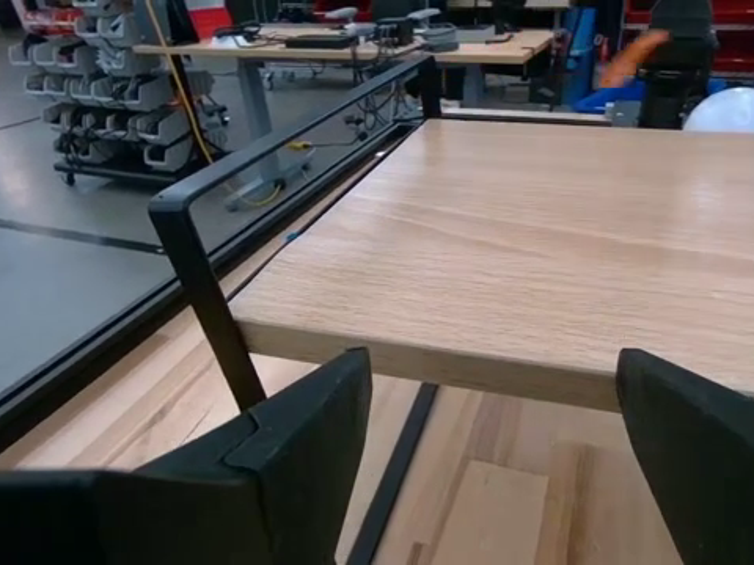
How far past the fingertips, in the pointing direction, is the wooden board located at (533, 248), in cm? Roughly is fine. approx. 7 centimeters
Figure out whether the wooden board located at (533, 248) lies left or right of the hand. right
